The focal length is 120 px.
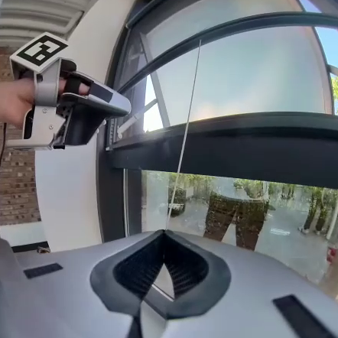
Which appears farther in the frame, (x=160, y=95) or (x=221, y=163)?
(x=160, y=95)

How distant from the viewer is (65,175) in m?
0.36

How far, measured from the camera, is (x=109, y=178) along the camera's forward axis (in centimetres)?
47.2

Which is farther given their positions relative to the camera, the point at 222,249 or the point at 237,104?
the point at 237,104

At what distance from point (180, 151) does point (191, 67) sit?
52.7cm

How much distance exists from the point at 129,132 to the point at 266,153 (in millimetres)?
525

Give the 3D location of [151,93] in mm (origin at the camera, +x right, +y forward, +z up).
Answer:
(-96, 598, 434)

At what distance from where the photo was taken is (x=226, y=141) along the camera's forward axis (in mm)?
173

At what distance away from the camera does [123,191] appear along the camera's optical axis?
51.9cm

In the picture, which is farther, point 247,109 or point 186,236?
point 247,109

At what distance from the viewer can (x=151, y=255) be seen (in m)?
0.08

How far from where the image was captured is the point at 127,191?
523 millimetres

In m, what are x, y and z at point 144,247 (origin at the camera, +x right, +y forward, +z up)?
(-0.018, 0.074, -0.058)

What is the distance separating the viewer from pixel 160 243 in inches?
3.66

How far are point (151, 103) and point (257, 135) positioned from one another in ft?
1.96

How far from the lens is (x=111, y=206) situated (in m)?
0.48

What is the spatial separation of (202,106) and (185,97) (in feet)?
0.35
